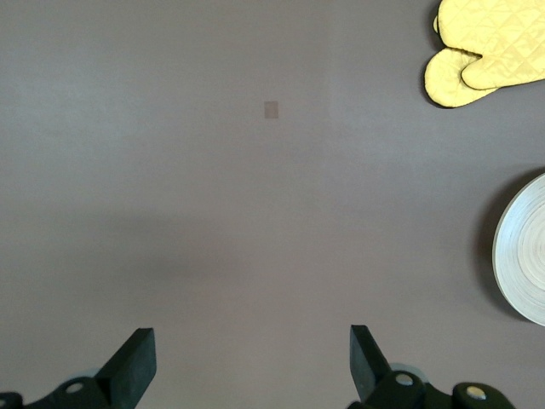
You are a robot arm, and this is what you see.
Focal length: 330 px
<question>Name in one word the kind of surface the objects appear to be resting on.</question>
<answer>Tabletop</answer>
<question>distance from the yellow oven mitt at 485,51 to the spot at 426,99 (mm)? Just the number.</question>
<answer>112</answer>
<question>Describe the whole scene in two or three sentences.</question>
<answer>A mostly empty grey surface fills the view, with quilted yellow oven mitts in the upper right corner. Below them, a round whitish object with concentric rings is cut off by the right edge. Two black gripper fingers reach in from the bottom.</answer>
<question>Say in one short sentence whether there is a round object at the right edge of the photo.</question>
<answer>Yes, a round object is partly visible at the right edge.</answer>
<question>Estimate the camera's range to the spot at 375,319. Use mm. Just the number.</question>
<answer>619</answer>
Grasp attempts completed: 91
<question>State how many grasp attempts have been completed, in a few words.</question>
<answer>91 grasp attempts</answer>
